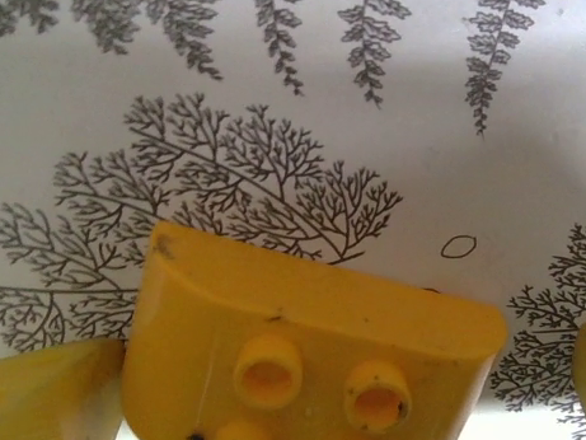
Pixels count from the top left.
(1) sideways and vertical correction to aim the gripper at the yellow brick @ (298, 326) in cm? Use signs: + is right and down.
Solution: [-0.8, -2.1]
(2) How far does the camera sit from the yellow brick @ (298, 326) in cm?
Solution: 7.0
